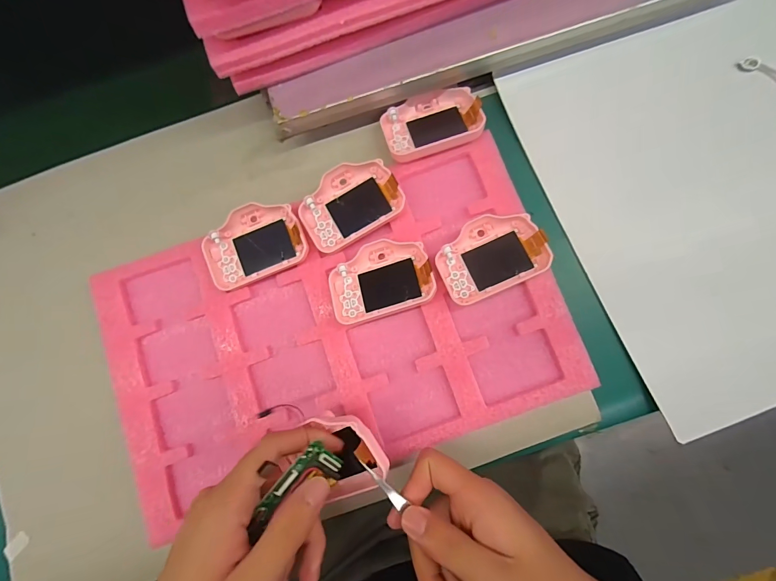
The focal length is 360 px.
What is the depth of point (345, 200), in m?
0.302
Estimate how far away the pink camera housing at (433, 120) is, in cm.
31.7
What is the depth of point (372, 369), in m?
0.290
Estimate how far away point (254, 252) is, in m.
0.300
